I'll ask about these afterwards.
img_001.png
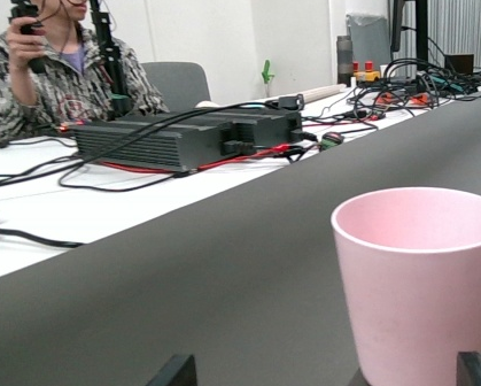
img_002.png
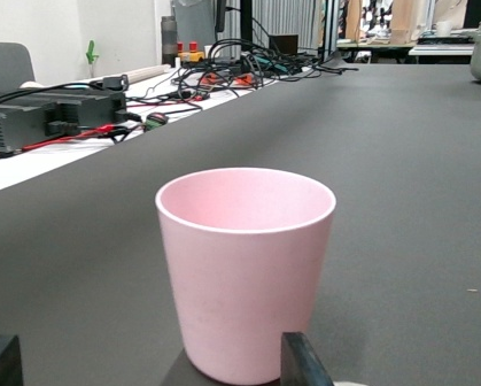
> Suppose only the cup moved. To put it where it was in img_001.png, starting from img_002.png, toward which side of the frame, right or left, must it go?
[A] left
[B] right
[B]
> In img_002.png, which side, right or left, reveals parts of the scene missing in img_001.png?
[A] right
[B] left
[A]
